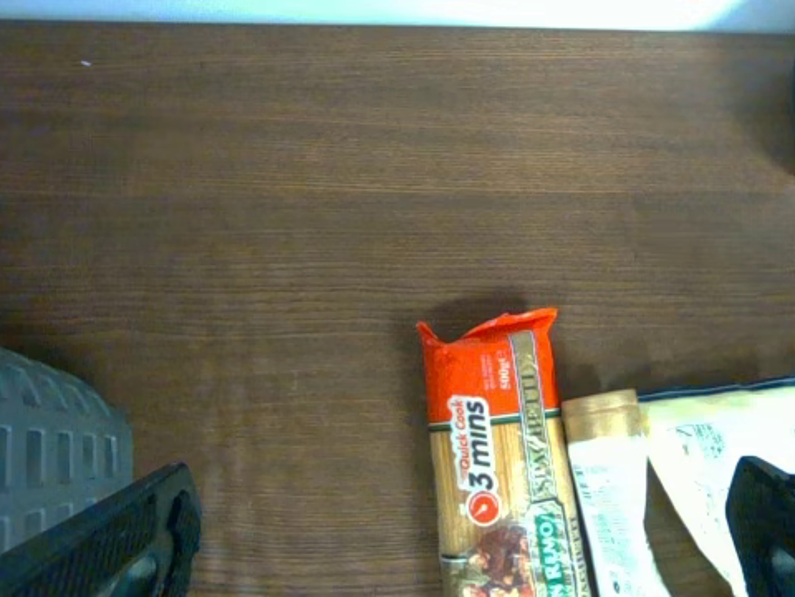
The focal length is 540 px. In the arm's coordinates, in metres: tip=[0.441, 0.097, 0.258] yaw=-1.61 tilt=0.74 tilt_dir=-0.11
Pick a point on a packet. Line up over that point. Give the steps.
Packet: pixel (510, 539)
Going straight down, the gripper lands at: (441, 463)
Offset right in the image ≈ 0.042 m
Offset up in the image ≈ -0.042 m
Image right, in the arm's axes = (cos(yaw), sin(yaw)) = (cos(-1.61), sin(-1.61)) = (-0.039, -0.999)
Image up, in the arm's axes = (-sin(yaw), cos(yaw)) = (0.999, -0.039)
Move = offset right × image right + offset up × image up = 0.042 × (-0.039, -0.999) + (-0.042) × (0.999, -0.039) = (-0.044, -0.040) m
Goal = tip + move = (0.441, 0.097) + (-0.044, -0.040) = (0.397, 0.057) m
Distance to move = √((-0.044)² + (-0.040)²) = 0.059 m
Already lined up (within 0.02 m)? 0.059 ≥ 0.02, so no
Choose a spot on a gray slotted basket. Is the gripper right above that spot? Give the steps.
Gray slotted basket: pixel (32, 438)
Going straight down, the gripper lands at: (441, 463)
Offset right in the image ≈ -0.182 m
Offset up in the image ≈ 0.011 m
Image right, in the arm's axes = (cos(yaw), sin(yaw)) = (cos(-1.61), sin(-1.61)) = (-0.039, -0.999)
Image up, in the arm's axes = (-sin(yaw), cos(yaw)) = (0.999, -0.039)
Move = offset right × image right + offset up × image up = -0.182 × (-0.039, -0.999) + 0.011 × (0.999, -0.039) = (0.018, 0.181) m
Goal = tip + move = (0.441, 0.097) + (0.018, 0.181) = (0.459, 0.278) m
Distance to move = √(0.018² + 0.181²) = 0.182 m
Lined up (within 0.02 m)? 0.182 ≥ 0.02, so no
